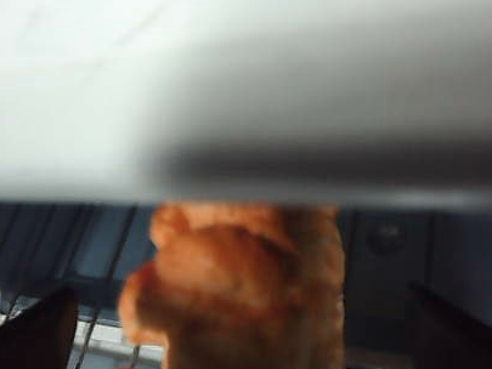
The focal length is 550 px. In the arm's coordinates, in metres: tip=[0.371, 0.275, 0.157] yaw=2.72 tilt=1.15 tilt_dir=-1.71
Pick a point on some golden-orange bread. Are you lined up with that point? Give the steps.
Golden-orange bread: at (238, 294)
Where the gripper would land if lowered straight down: (243, 303)
Gap right in the image ≈ 0.012 m
Gap up in the image ≈ -0.011 m
Image right, in the arm's axes = (cos(yaw), sin(yaw)) = (cos(2.72), sin(2.72)) = (-0.912, 0.409)
Image up, in the arm's axes = (-sin(yaw), cos(yaw)) = (-0.409, -0.912)
Move = gap right * image right + gap up * image up = 0.012 * (-0.912, 0.409) + (-0.011) * (-0.409, -0.912) = (-0.006, 0.015) m
Target = tip + move = (0.371, 0.275) + (-0.006, 0.015) = (0.365, 0.290) m
Distance to move = sqrt((-0.006)^2 + 0.015^2) = 0.016 m
Lined up (within 0.02 m)? 0.016 < 0.02, so yes
